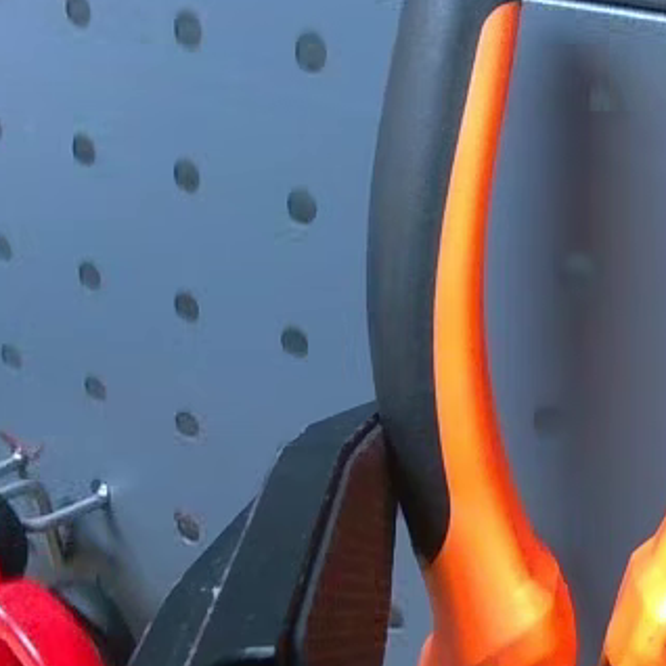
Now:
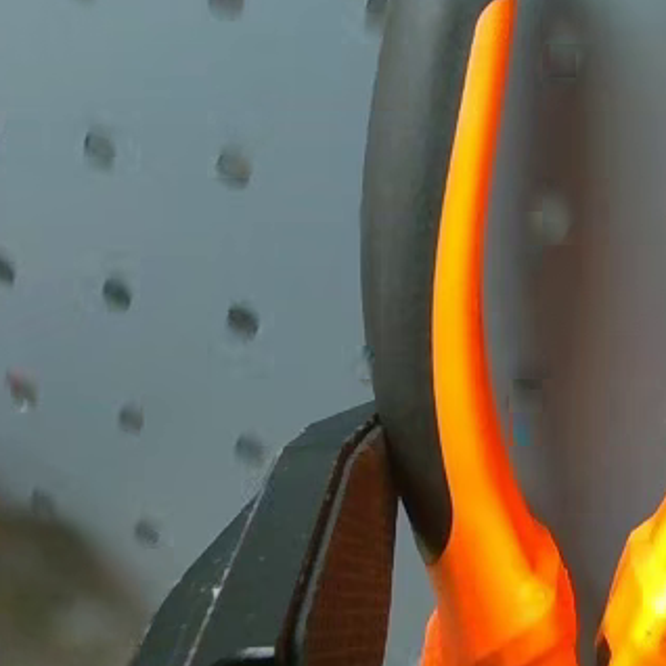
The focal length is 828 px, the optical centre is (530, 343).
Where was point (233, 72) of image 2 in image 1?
hidden
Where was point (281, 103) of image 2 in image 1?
hidden
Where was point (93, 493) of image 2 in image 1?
hidden
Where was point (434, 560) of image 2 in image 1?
on the gripper
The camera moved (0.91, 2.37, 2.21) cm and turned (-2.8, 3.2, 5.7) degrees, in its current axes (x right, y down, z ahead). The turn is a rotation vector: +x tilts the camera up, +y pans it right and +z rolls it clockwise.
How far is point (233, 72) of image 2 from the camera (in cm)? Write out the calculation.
In image 1: hidden, so can't triangulate
Depth by eye ≈ 11.4 cm
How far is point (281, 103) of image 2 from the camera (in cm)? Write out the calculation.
In image 1: hidden, so can't triangulate
Depth by eye ≈ 11.3 cm
